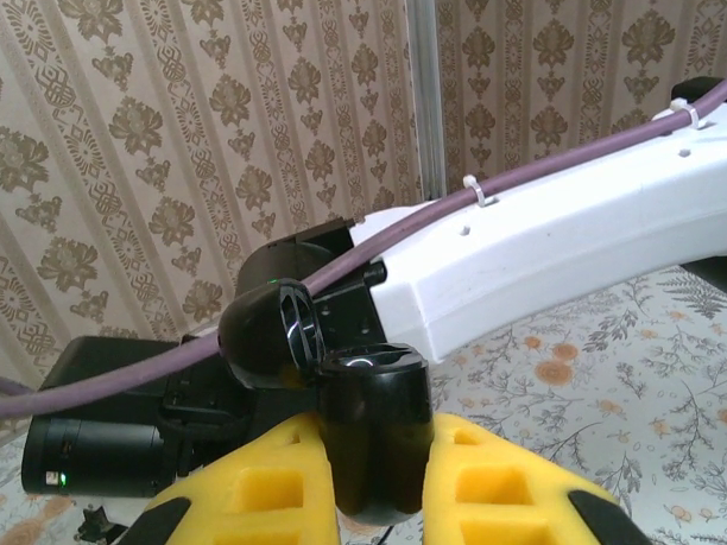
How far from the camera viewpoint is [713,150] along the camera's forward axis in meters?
0.178

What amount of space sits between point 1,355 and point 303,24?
24.60 inches

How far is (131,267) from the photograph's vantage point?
641 millimetres

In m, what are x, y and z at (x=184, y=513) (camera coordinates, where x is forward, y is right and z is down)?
(0.060, -0.023, 0.031)

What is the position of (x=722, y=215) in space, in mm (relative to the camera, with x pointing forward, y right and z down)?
(188, 150, -24)

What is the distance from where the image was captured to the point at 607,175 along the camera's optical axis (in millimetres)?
184

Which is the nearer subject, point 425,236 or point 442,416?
point 442,416

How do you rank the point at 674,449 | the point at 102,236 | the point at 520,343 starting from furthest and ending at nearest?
the point at 102,236
the point at 520,343
the point at 674,449

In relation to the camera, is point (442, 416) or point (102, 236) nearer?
point (442, 416)

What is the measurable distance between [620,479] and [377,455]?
0.422 meters

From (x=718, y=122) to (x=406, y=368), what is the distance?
0.197m

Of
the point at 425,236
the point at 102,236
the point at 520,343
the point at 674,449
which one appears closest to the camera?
the point at 425,236

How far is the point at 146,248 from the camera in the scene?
2.133 feet

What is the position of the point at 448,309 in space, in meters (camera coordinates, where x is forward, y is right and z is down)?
(0.185, 0.034, 0.015)

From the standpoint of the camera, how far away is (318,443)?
0.250 ft

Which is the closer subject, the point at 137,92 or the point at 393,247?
the point at 393,247

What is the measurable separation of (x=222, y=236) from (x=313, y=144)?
22.7cm

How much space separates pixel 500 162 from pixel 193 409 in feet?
2.790

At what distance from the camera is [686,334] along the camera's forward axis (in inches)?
21.24

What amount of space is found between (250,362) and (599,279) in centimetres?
16.9

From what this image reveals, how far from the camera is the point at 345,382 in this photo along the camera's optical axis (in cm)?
7.4

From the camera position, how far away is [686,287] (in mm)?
614

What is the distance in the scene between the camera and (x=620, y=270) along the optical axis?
0.196 m
